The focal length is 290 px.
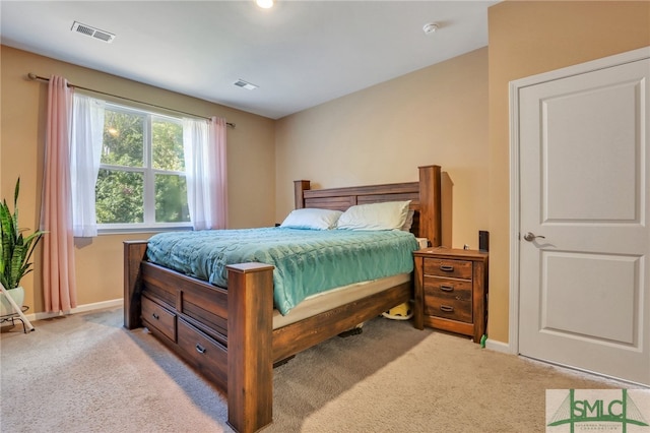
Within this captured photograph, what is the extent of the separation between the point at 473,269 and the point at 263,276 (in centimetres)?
181

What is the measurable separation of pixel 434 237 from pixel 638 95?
5.78 ft

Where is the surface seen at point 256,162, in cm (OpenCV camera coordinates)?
(-114, -90, 485)

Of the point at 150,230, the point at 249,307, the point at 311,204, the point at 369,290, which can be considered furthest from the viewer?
the point at 311,204

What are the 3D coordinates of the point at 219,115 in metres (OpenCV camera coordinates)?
(-1.57, -1.51, 4.36)

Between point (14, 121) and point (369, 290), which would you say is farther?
point (14, 121)

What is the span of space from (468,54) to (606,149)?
1682mm

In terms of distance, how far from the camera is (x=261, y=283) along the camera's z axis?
1.41 meters

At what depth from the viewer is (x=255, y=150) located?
4840 millimetres

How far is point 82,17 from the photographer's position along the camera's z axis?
2383 millimetres

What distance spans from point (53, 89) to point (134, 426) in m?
3.32

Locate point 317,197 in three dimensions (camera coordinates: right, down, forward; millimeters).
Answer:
(-113, -278, 4324)

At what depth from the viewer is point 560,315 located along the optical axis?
6.58 ft

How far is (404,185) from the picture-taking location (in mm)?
3346

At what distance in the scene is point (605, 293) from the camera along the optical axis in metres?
1.85

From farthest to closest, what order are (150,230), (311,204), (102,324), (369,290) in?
(311,204)
(150,230)
(102,324)
(369,290)

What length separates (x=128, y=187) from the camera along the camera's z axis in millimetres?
3586

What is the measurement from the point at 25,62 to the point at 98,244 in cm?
193

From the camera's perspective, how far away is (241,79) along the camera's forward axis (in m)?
3.54

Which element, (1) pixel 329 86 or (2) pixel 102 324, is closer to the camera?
(2) pixel 102 324

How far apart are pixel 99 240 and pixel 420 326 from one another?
11.7 feet

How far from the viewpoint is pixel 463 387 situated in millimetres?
1749

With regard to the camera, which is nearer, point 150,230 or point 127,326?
point 127,326
